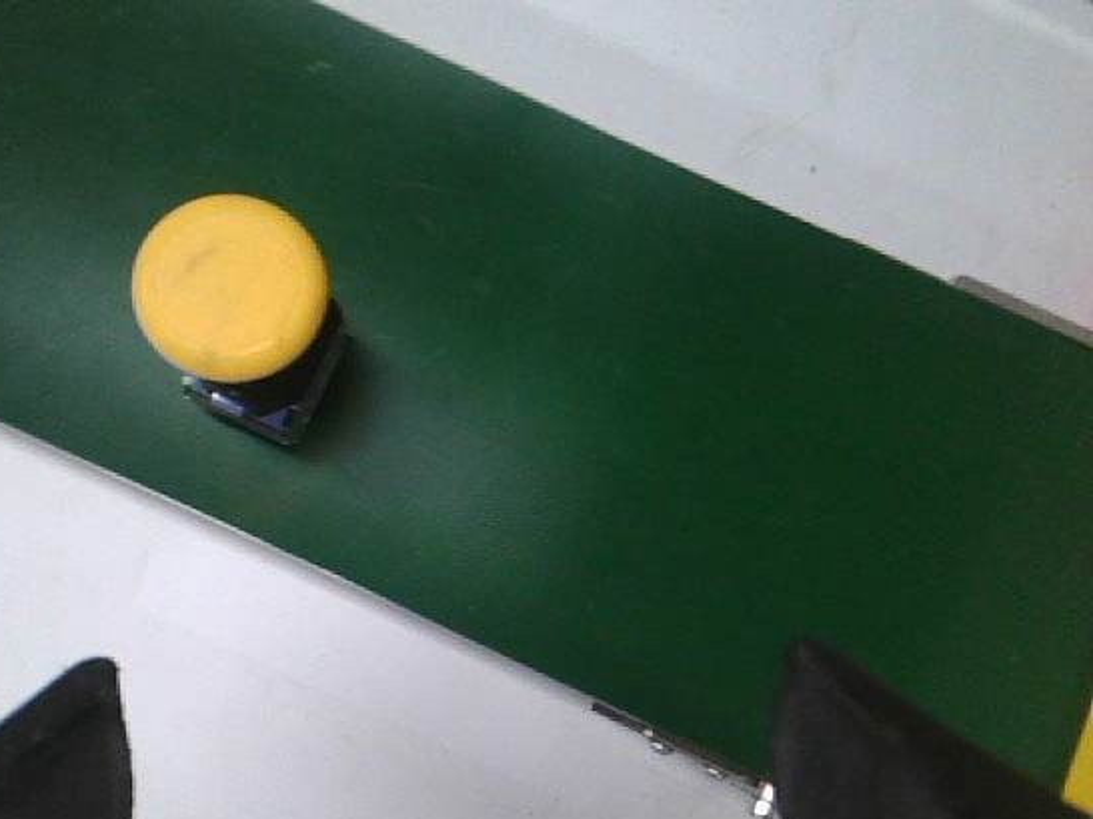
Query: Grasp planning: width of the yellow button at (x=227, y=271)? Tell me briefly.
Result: Roughly 0.039 m.
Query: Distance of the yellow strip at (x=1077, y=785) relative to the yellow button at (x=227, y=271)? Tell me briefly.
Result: Approximately 0.258 m.
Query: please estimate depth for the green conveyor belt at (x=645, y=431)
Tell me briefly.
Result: About 0.269 m.
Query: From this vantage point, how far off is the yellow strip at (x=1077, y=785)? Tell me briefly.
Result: About 0.267 m from the camera.
